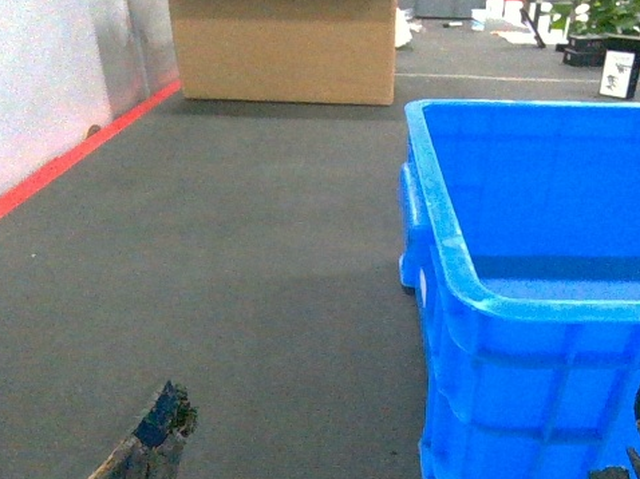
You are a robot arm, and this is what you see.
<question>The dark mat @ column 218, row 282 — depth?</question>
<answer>Roughly 55.3 cm from the viewpoint.</answer>
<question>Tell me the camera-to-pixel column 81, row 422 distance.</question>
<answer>I'd estimate 39.0 cm.</answer>
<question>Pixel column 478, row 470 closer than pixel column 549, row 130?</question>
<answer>yes</answer>
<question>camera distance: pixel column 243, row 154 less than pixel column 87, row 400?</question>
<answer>no</answer>
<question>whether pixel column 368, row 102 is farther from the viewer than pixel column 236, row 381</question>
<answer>yes</answer>
